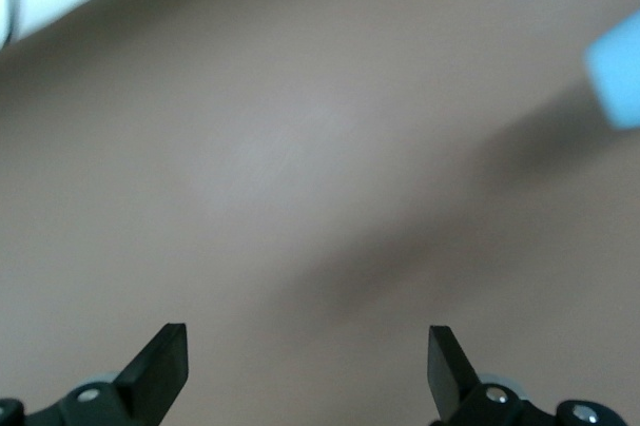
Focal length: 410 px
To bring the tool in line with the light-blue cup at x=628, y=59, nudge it right.
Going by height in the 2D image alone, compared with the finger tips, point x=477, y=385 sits lower.
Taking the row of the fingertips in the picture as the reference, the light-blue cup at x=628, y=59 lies above it.
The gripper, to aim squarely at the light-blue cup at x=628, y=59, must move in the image up.
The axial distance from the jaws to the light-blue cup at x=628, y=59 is 0.14m.
